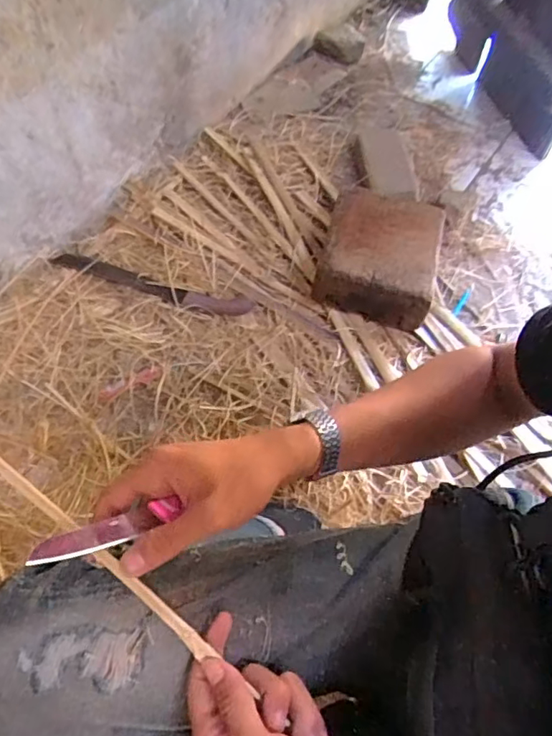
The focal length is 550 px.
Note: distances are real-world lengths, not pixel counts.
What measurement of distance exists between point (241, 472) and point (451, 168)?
1119mm

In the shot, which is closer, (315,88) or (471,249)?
(471,249)

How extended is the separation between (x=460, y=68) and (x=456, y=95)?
0.100 meters

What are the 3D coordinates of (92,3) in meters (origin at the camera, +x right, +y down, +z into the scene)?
(-0.305, -0.607, 0.911)

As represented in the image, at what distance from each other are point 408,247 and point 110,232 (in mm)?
607

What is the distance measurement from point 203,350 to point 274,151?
1.778 feet

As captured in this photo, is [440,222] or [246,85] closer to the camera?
[440,222]

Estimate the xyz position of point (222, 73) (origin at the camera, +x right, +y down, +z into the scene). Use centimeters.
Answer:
(-12.4, -68.4, 126.9)

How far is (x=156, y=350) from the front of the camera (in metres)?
0.977

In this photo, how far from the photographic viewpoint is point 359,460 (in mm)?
453

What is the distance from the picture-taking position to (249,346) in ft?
3.254

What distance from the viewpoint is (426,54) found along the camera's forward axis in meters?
1.711

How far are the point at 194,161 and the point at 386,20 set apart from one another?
35.16 inches

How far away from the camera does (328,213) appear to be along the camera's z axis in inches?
46.32

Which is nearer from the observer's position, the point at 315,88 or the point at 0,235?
the point at 0,235

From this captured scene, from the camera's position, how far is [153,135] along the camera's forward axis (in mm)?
1181

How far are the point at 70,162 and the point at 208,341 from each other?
17.10 inches

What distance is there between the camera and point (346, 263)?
949 millimetres

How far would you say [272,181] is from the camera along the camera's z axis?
1205mm

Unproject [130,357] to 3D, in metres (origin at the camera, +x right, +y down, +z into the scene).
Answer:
(-0.260, -0.019, 0.974)

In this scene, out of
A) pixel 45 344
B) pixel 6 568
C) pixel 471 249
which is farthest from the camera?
pixel 471 249

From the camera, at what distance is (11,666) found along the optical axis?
0.354 m

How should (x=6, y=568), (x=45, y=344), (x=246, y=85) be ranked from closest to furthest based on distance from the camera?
(x=6, y=568) → (x=45, y=344) → (x=246, y=85)
